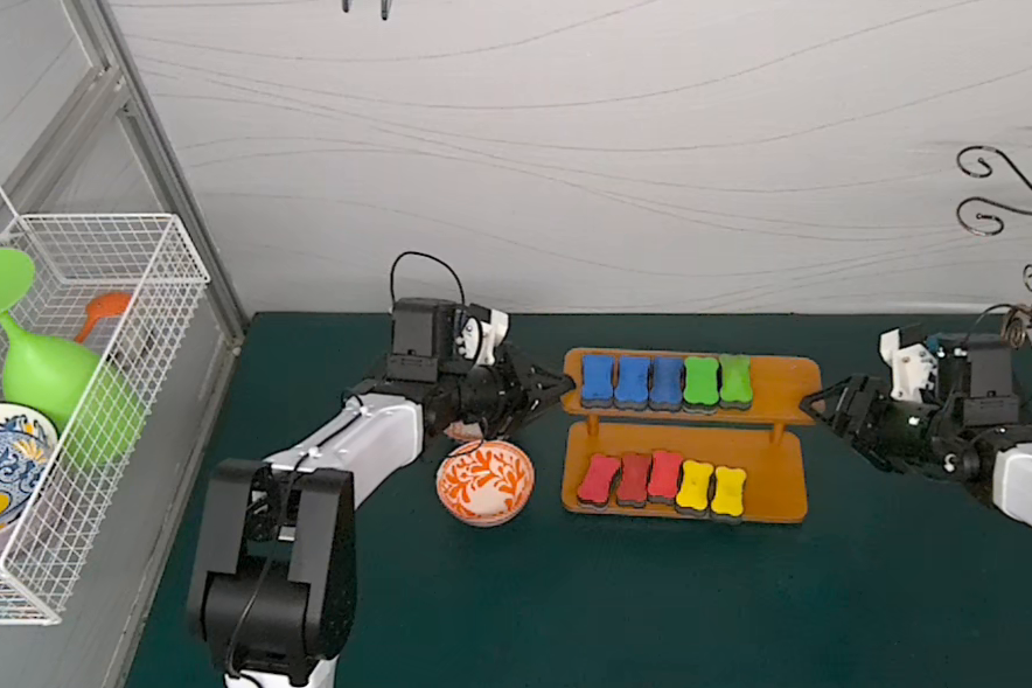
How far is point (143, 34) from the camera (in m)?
0.931
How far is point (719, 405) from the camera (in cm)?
93.9
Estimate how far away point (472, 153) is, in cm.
106.5
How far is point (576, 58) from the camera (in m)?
0.962
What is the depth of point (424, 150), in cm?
106.0
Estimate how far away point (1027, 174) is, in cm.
93.1
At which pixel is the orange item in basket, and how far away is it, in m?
(102, 306), 0.788 m
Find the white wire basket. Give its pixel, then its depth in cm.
(1, 432), 64.0 cm
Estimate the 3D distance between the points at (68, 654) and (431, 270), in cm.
54.9
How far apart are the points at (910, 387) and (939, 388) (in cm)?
8.6
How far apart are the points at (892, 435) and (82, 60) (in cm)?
94.1
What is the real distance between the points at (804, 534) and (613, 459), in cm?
24.7
